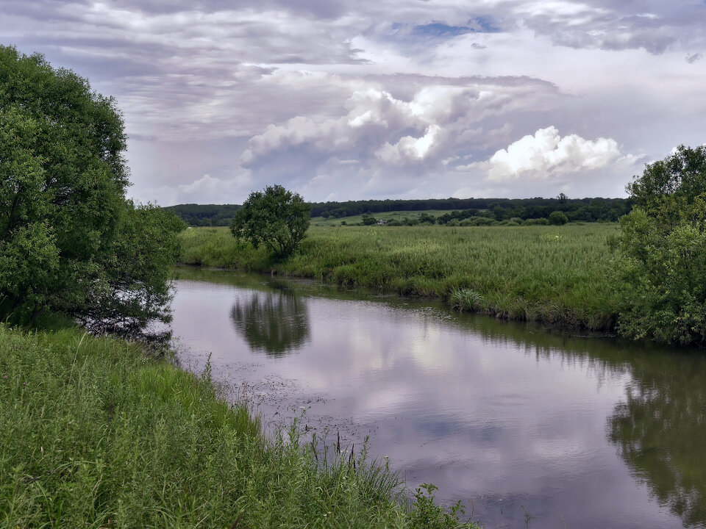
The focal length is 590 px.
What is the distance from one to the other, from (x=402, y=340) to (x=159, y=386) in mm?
9390

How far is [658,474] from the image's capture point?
834 centimetres

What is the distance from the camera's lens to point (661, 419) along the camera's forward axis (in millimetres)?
10687

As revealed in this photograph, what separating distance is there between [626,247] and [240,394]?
37.5 ft

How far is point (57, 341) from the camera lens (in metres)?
10.1

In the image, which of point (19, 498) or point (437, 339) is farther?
point (437, 339)

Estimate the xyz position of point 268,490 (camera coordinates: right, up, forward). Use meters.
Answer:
(-0.71, -1.89, 4.91)

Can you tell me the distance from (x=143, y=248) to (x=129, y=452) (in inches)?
467

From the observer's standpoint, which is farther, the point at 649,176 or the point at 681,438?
the point at 649,176

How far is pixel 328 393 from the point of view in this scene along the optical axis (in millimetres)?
11553

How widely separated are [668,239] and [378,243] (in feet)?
70.6

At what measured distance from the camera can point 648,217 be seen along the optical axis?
17.9 meters

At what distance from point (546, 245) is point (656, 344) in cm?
1425

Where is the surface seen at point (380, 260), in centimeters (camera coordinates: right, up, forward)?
(139, 20, 3001)

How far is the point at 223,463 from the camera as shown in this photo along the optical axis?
4965 millimetres

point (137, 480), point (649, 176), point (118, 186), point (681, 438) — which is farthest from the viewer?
point (649, 176)

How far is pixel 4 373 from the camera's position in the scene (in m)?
6.37

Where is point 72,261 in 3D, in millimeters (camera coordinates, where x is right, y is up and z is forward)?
(-6040, 70, 12518)

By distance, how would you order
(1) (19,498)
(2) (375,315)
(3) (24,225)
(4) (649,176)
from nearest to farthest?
(1) (19,498) < (3) (24,225) < (2) (375,315) < (4) (649,176)

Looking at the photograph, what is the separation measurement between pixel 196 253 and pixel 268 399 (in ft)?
110

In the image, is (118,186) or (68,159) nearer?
(68,159)

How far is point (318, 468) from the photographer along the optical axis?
258 inches

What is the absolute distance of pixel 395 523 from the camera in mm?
4719
